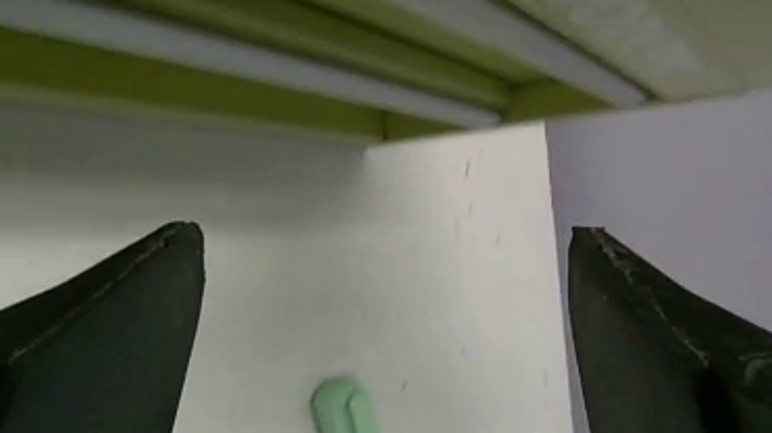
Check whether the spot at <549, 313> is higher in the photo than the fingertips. no
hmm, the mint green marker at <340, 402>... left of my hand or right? left
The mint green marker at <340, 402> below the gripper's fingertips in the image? yes
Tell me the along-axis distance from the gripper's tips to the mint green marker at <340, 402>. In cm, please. 5.0 cm
